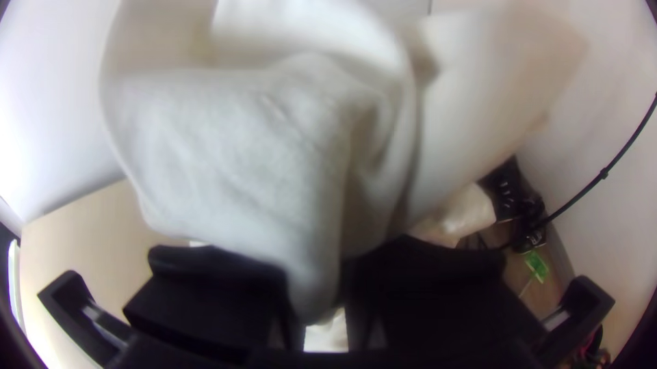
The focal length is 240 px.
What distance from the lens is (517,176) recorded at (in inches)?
48.94

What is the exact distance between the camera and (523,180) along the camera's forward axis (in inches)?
48.18

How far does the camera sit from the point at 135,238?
0.27m

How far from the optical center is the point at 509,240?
106.4cm

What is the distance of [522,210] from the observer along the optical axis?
3.689 feet

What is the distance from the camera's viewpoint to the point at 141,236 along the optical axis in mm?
274

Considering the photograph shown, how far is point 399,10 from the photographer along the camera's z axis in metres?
0.42

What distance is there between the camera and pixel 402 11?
42.0cm
